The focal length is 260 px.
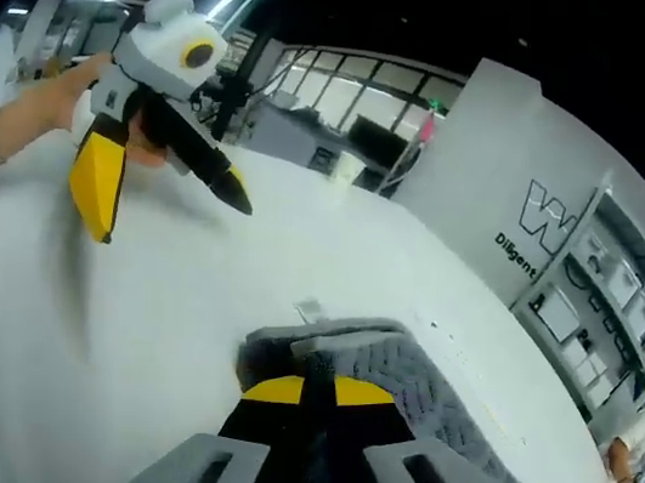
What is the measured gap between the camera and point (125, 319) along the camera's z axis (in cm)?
11.4

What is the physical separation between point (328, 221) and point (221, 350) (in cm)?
30.0

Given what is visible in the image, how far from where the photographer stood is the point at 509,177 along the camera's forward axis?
194.1cm

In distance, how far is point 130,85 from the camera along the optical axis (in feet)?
0.334

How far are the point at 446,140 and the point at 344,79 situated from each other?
2800mm

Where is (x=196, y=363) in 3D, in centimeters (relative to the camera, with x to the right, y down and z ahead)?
(-7.2, 6.9, 12.3)

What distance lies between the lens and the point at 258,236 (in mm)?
271

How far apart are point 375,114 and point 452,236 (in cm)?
236.7

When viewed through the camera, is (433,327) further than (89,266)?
Yes

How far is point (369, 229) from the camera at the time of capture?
493 millimetres

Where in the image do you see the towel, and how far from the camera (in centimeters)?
(418, 375), 17.9 centimeters

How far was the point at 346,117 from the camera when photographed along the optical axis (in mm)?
4037

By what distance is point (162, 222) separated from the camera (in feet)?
0.662

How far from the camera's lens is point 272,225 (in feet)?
1.008

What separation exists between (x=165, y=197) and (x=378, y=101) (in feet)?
13.682

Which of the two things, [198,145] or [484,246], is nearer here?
[198,145]

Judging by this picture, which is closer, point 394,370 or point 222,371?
point 222,371

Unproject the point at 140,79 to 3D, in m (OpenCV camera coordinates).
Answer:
(-0.113, -0.107, 0.108)
